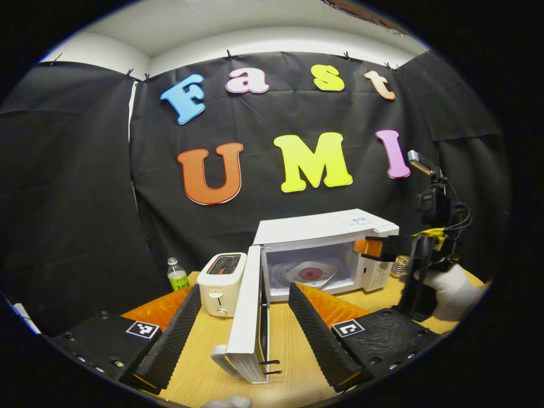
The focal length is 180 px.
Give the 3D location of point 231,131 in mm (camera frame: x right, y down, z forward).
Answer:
(-183, -394, 781)

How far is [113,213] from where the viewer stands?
1.820ft

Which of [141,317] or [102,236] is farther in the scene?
[102,236]

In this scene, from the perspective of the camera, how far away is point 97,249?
1.488 feet

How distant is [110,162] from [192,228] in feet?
1.750

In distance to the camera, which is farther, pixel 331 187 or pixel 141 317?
pixel 331 187

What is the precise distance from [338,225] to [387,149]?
2.092 feet

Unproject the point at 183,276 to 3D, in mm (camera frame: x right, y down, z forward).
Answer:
(-258, 250, 455)

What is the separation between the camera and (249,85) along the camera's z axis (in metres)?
0.761

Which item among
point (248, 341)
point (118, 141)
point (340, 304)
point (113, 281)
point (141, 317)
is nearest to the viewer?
point (141, 317)

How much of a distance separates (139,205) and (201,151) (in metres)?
0.422

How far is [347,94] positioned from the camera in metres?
0.785

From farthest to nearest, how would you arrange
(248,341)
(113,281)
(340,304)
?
(113,281) > (248,341) > (340,304)

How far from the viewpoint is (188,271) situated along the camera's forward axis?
2.557 ft

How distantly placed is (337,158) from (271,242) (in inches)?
24.27

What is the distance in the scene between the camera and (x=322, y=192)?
827mm

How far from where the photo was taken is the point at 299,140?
0.808 metres

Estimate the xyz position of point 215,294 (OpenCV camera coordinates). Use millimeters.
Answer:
(-139, 269, 398)

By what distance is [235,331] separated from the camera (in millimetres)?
152

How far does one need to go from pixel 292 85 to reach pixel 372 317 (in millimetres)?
1059

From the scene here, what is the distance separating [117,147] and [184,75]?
2.031 ft

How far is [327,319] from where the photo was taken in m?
0.083

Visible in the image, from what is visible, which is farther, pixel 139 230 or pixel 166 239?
pixel 166 239
